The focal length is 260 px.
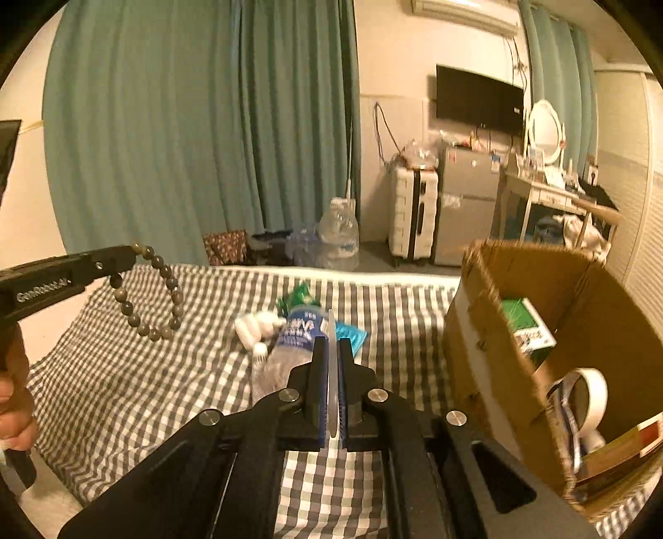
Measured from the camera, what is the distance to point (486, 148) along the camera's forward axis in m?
1.488

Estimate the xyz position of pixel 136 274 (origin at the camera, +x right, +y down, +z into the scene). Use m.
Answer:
(-0.470, -0.010, 0.490)

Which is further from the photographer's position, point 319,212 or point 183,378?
point 319,212

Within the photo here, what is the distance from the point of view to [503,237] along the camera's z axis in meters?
1.688

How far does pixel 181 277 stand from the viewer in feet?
1.536

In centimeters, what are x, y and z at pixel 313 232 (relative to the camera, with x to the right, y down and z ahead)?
(-11.4, -30.0, 166.2)

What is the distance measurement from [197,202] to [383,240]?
4.648 feet

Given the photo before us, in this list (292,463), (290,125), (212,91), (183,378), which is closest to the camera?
(292,463)

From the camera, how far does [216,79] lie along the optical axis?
127.4 centimetres

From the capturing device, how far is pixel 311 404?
0.251 ft

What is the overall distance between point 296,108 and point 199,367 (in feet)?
6.419

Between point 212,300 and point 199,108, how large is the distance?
1.483 m

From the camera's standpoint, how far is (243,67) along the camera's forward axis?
56.31 inches

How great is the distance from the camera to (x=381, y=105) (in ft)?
4.989

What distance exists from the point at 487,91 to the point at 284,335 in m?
2.052

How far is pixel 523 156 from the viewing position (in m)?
1.344

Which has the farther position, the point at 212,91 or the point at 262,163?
the point at 262,163

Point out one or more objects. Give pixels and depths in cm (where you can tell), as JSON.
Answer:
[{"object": "blue packet", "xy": [350, 334]}, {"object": "green wrapper", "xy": [298, 297], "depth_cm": 36.1}, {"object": "green-white packet", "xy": [526, 324], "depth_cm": 21.9}, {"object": "tape roll", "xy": [589, 394]}, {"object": "checked cloth", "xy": [166, 373], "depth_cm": 29.4}, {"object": "thin white flat card", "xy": [332, 373]}]
